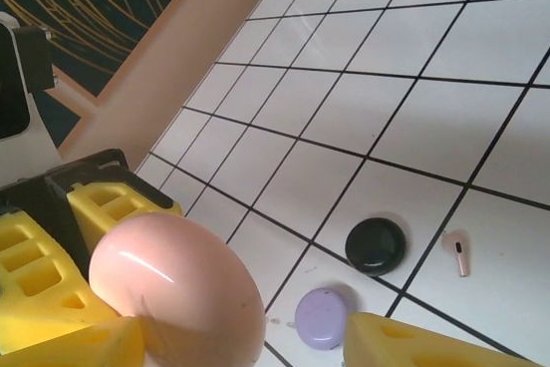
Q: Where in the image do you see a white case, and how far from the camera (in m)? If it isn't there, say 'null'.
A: null
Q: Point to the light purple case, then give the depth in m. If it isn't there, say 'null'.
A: x=322, y=318, 0.311 m
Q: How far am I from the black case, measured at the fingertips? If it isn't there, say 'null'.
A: 0.248 m
